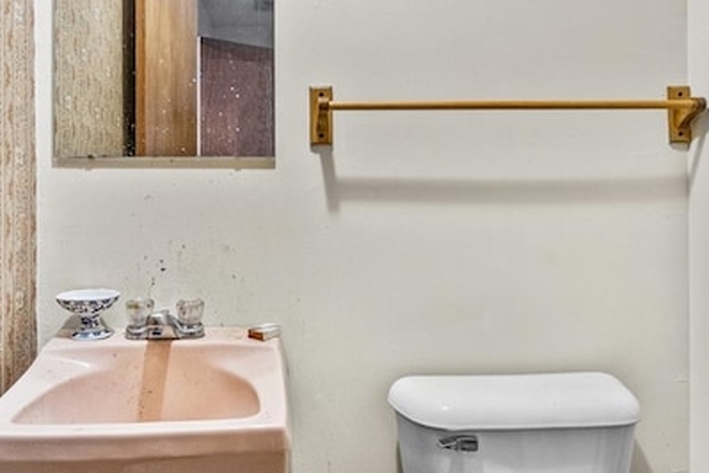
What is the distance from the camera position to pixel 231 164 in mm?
1278

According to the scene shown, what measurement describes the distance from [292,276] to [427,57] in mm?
539

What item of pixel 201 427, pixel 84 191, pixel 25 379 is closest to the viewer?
pixel 201 427

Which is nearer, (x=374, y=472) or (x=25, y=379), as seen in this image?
(x=25, y=379)

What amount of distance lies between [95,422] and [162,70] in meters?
0.69

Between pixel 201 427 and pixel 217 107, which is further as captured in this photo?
pixel 217 107

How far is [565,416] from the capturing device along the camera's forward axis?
3.79ft

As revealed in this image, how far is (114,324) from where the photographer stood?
1266 millimetres

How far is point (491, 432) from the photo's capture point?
1152mm

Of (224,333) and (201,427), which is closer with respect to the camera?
(201,427)

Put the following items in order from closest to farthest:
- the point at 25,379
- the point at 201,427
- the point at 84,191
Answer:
the point at 201,427, the point at 25,379, the point at 84,191

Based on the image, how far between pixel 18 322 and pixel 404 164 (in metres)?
0.82

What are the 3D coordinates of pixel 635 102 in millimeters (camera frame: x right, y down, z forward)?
(565, -272, 1304)

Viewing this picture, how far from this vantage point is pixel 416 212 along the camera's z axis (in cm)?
133

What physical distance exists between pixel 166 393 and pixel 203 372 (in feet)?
0.25

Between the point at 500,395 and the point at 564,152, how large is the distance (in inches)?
21.0

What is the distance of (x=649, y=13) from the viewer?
1378 millimetres

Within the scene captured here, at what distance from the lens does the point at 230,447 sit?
2.72 feet

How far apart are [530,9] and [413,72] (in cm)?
29

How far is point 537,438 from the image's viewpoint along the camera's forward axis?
3.80 feet

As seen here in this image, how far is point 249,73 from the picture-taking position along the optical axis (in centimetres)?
128

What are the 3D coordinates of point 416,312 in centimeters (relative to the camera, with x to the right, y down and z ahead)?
(13, 16, 133)

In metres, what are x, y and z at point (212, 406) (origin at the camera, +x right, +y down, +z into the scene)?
(-0.26, 0.31, 1.15)
